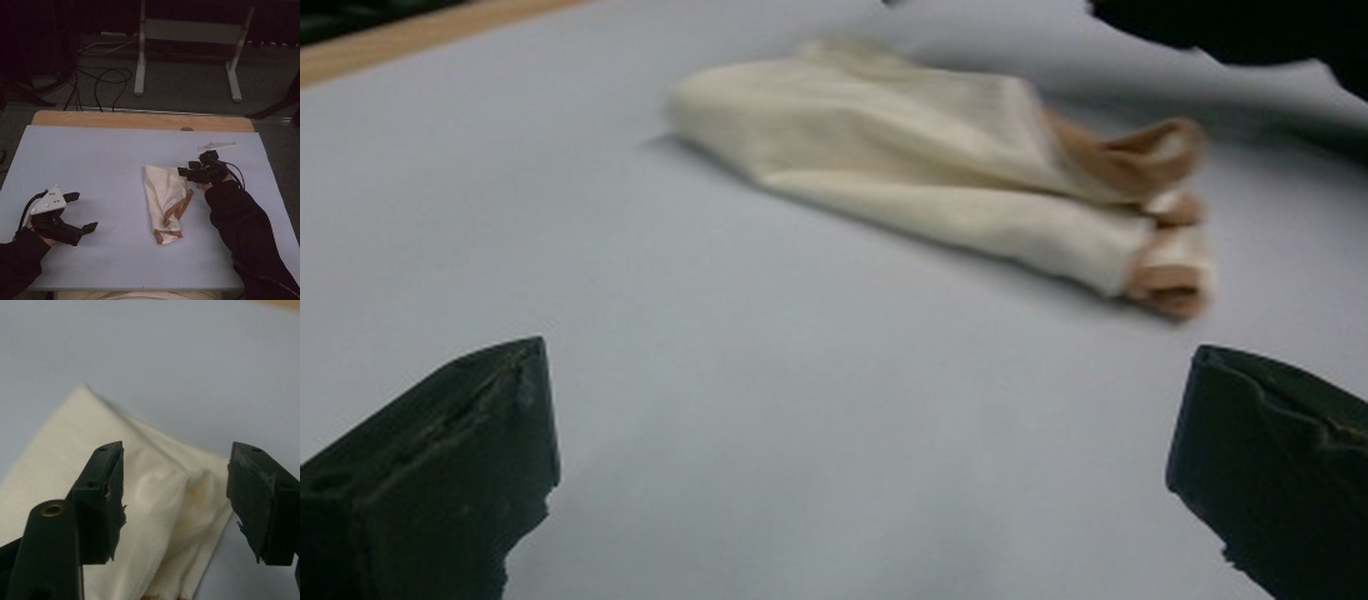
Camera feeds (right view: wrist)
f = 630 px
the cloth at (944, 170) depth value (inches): 10.6
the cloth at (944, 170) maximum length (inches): 8.9
